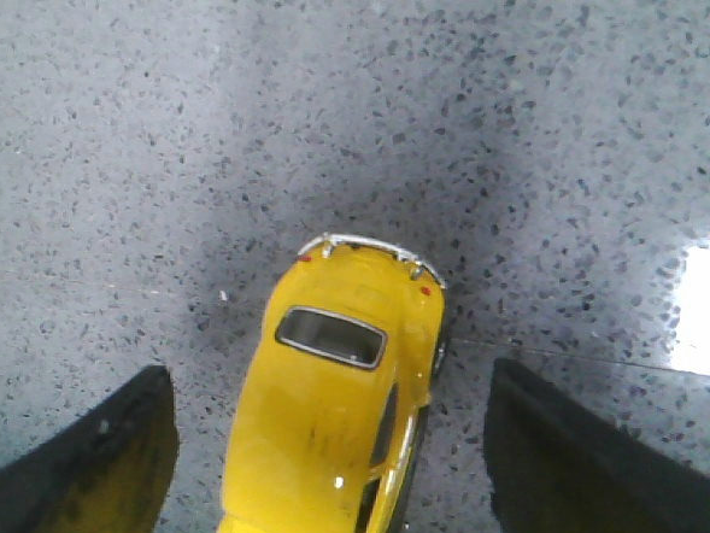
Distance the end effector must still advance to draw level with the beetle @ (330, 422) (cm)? 1 centimetre
